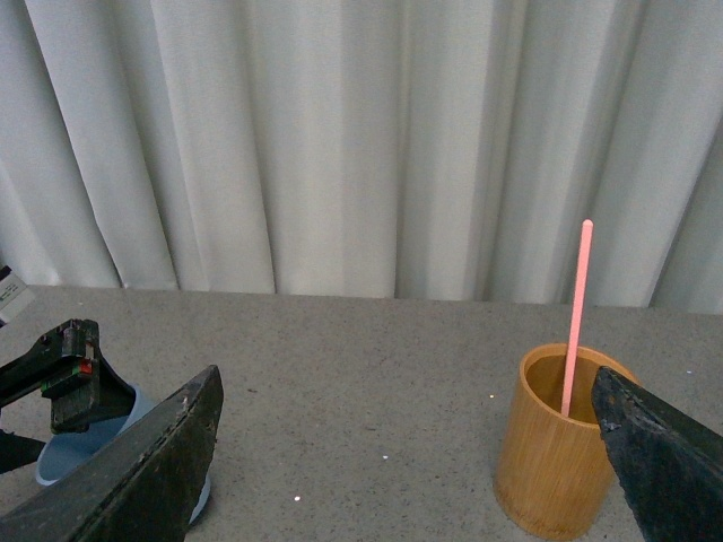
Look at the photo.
Operator: Can you tell if point <660, 120> is more than 9.7 in away from the camera?
Robot: yes
Operator: Which of these two is further from the camera: point <586, 191>, point <667, 68>?
Robot: point <586, 191>
Operator: How much distance lies between point <667, 68> and point <660, 120>, point to point?
Robot: 2.2 in
Operator: What's the depth of point <315, 178> in this frame?
Robot: 21.9 in
Operator: For this image, is point <624, 61> less than 15 in away from the camera?
Robot: no
Operator: Depth to point <90, 114>, please.
Robot: 20.2 in
Operator: Depth reading at point <380, 69>?
Robot: 19.3 in
